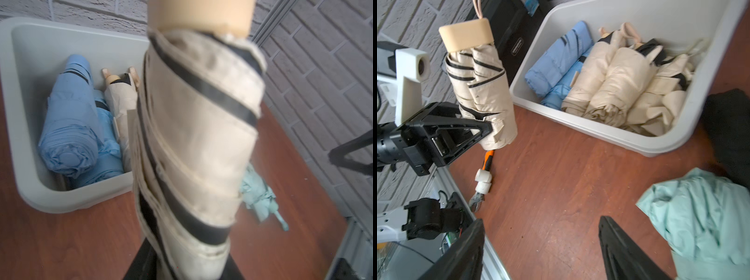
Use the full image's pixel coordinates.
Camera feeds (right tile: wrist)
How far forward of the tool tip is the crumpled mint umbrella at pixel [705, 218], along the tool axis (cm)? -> 5.8 cm
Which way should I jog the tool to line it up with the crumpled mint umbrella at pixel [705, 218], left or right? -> right
